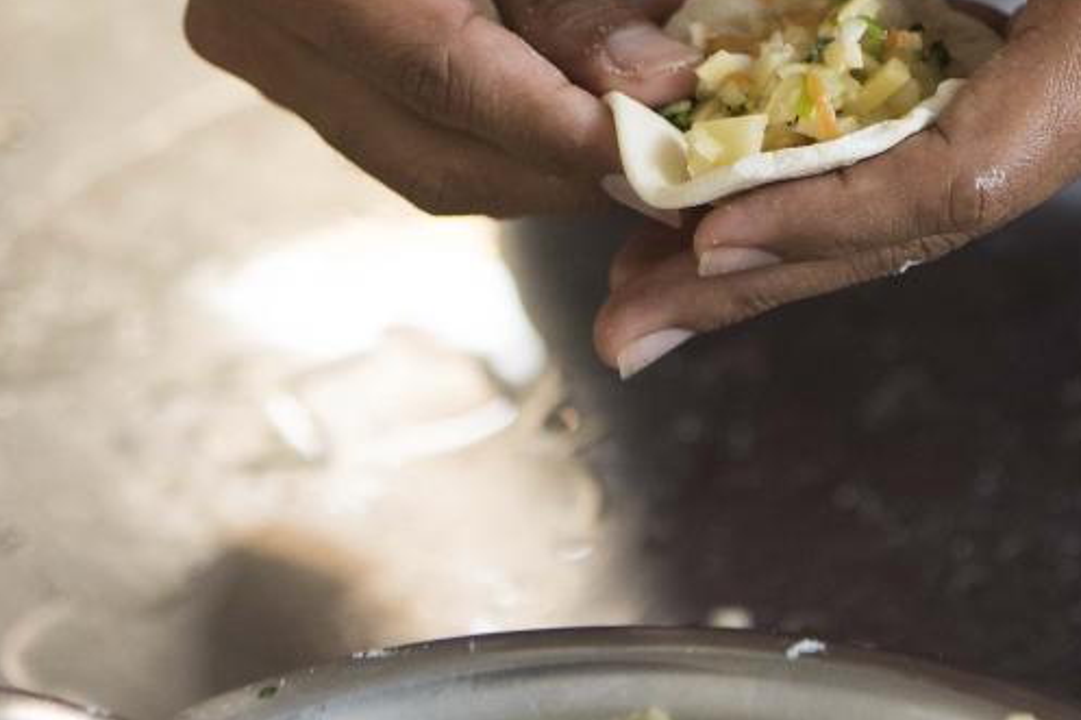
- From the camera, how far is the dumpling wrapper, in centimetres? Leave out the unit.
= 58.8
